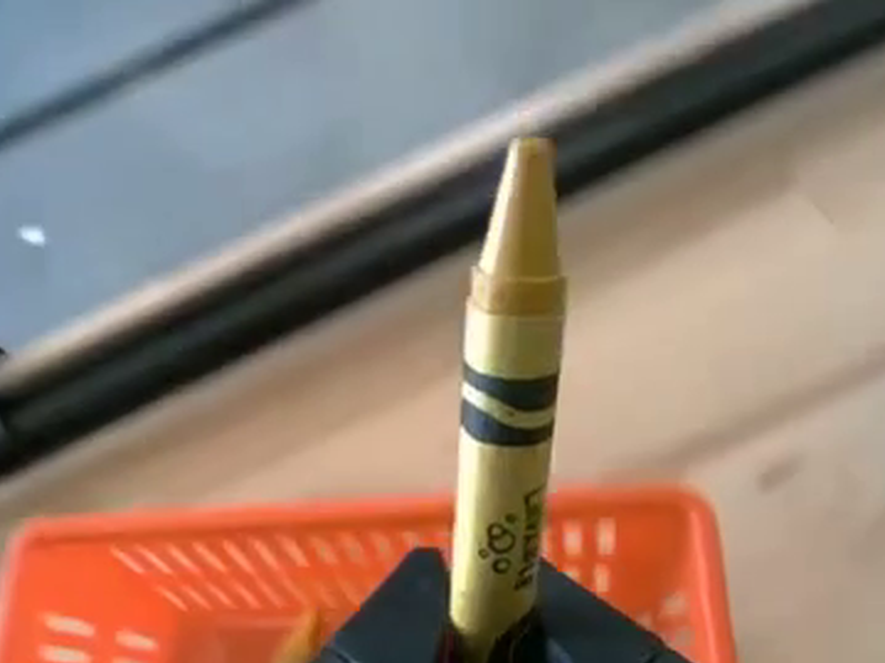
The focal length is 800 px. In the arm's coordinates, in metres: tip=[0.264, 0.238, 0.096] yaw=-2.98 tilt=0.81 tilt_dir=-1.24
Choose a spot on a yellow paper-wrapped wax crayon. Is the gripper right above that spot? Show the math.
Yellow paper-wrapped wax crayon: at (501, 393)
Spot straight below the gripper: (478, 589)
Error right in the image ≈ 0.006 m
Error up in the image ≈ 0.006 m
Image right, in the arm's axes = (cos(yaw), sin(yaw)) = (cos(-2.98), sin(-2.98)) = (-0.987, -0.161)
Image up, in the arm's axes = (-sin(yaw), cos(yaw)) = (0.161, -0.987)
Move = error right × image right + error up × image up = 0.006 × (-0.987, -0.161) + 0.006 × (0.161, -0.987) = (-0.005, -0.007) m
Goal = tip + move = (0.264, 0.238) + (-0.005, -0.007) = (0.259, 0.231) m
Length of the move = √((-0.005)² + (-0.007)²) = 0.009 m
Lined up (within 0.02 m)? 0.009 < 0.02, so yes
